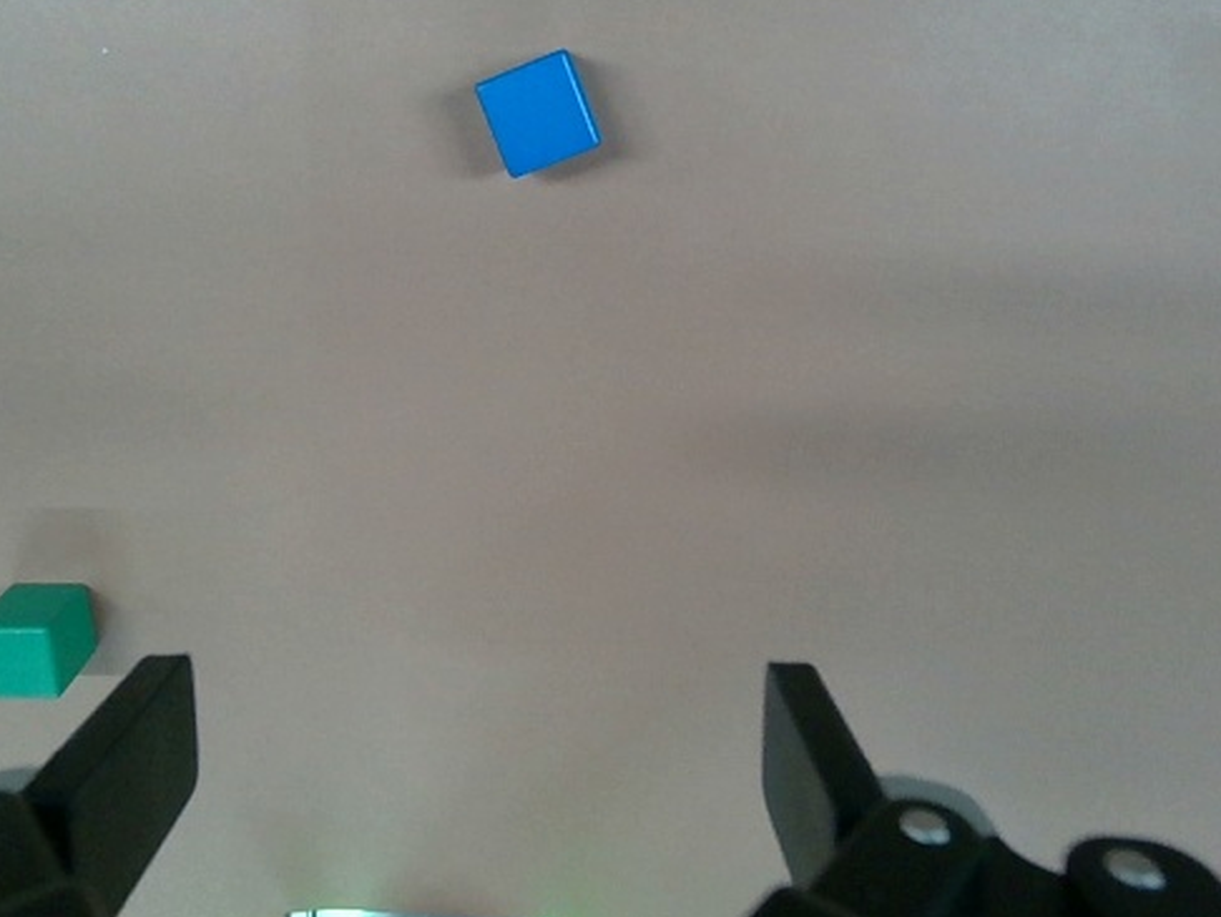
Ignore everything else; how wide is the blue block at (538, 114)? Measure in inches. A rough figure will do.

2 inches.

Range to the blue block at (538, 114)? Measure in inches. A rough figure will do.

19 inches.

